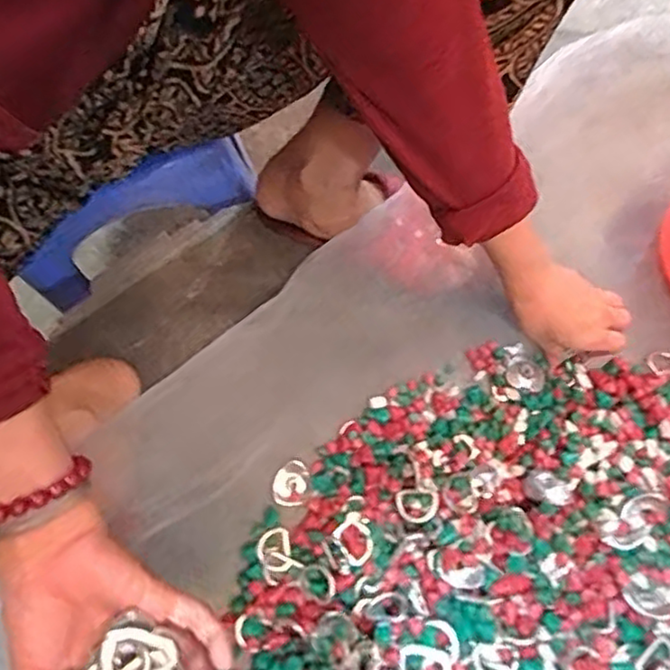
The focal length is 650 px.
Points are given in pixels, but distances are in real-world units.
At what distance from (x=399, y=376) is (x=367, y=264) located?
111mm

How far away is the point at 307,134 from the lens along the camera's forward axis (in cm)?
52.4

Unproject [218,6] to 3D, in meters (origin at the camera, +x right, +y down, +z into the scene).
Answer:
(-0.072, -0.207, 0.393)

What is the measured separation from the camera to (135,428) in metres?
0.523

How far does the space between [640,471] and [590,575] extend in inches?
3.75

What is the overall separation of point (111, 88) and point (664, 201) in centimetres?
51.0

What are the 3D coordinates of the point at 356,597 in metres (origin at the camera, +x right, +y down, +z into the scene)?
(0.021, 0.209, 0.553)

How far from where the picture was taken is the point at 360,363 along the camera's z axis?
579 millimetres

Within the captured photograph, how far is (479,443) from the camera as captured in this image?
574 millimetres

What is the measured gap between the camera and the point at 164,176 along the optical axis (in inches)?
23.27

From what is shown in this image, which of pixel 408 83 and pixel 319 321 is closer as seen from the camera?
pixel 408 83

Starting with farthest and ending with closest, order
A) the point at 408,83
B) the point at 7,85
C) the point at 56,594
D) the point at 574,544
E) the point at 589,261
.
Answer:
1. the point at 589,261
2. the point at 574,544
3. the point at 56,594
4. the point at 408,83
5. the point at 7,85

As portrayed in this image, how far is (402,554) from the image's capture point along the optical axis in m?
0.554

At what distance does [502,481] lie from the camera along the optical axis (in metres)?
0.557

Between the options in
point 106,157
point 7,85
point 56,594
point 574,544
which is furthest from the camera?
point 574,544

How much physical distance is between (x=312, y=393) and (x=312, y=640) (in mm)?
192

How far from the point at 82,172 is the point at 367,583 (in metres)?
0.382

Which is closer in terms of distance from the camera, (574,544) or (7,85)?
(7,85)

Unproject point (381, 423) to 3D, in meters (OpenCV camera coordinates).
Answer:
(0.043, 0.073, 0.573)

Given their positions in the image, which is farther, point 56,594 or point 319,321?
point 319,321

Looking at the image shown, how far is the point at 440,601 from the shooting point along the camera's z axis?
1.724 feet

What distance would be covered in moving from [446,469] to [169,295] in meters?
0.300

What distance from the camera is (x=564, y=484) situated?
1.762ft
